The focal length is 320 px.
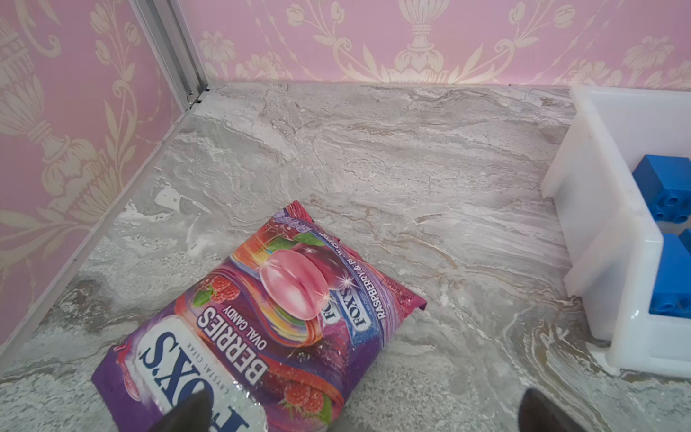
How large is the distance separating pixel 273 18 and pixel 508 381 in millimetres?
447

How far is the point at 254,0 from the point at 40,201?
306mm

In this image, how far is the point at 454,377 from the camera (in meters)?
0.186

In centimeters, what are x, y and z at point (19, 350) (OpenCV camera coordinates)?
(-21.3, 8.3, 22.1)

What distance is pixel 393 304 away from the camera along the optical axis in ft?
0.632

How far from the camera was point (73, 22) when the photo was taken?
12.94 inches

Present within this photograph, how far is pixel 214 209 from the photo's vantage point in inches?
11.46

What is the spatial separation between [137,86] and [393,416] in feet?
1.442

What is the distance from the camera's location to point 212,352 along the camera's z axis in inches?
6.94

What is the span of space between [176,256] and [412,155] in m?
0.227

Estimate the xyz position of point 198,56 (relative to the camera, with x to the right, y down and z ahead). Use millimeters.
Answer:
(-205, -210, 470)

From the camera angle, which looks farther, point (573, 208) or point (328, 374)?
point (573, 208)

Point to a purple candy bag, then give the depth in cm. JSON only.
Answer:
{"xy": [258, 330], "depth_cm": 17.9}

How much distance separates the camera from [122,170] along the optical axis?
39.0 cm

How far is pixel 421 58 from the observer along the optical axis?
0.423m

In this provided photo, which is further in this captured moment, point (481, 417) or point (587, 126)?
point (587, 126)

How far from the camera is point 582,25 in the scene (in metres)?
0.368

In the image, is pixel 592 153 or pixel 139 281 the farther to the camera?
pixel 139 281
